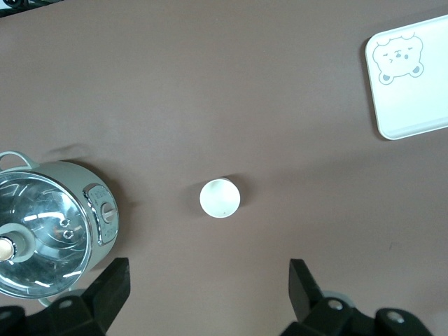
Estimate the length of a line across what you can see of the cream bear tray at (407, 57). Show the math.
Physical size ≈ 22.0 cm
Edge pixels: (405, 26), (422, 132)
Size in the image = sqrt((422 - 405)^2 + (132 - 26)^2) = 107 px
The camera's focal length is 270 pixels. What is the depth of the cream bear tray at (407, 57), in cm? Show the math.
Distance = focal length * physical size / size in the image = 270 * 22.0 / 107 = 55.5 cm
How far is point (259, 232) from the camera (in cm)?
61.6
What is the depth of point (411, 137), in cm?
58.0
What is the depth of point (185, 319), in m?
0.65
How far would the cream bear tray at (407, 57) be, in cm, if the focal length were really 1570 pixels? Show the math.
Distance = focal length * physical size / size in the image = 1570 * 22.0 / 107 = 322.8 cm
